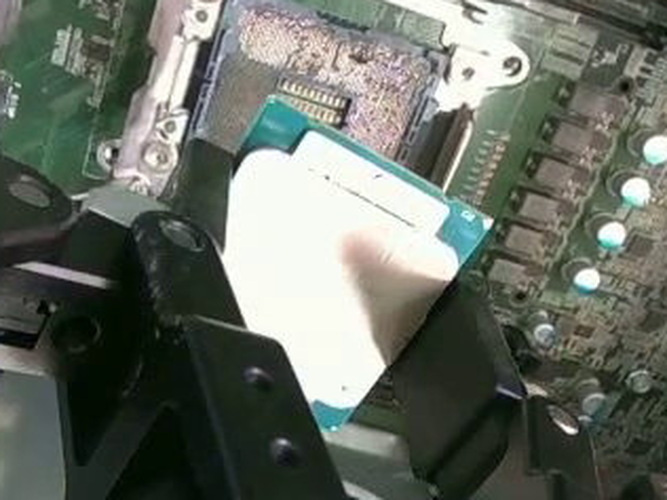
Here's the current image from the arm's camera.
What's the range from the camera to the open cpu socket seen at x=328, y=55? Reply in plain English.

In camera coordinates, the open cpu socket seen at x=328, y=55 has a depth of 22.2 cm.

Give me the depth of pixel x=385, y=256. Reply in plain English.

Pixel x=385, y=256 is at a depth of 15.0 cm.

Pixel x=627, y=344 and pixel x=239, y=32: which of them is farther from the lens? Reply in plain English.

Between pixel x=627, y=344 and pixel x=239, y=32, the greater distance from the camera belongs to pixel x=627, y=344.

farther from camera: pixel x=562, y=68 or pixel x=311, y=351? Reply in plain English.

Of pixel x=562, y=68 and pixel x=311, y=351, the one farther from the camera is pixel x=562, y=68.

please estimate depth for pixel x=182, y=389
Reply in plain English.

Pixel x=182, y=389 sits 8.7 cm from the camera.

distance pixel x=239, y=32 and the open cpu socket seen at x=328, y=55
Reply in plain English.

In the real scene, pixel x=239, y=32 and the open cpu socket seen at x=328, y=55 are separated by 2.4 cm, point to point.

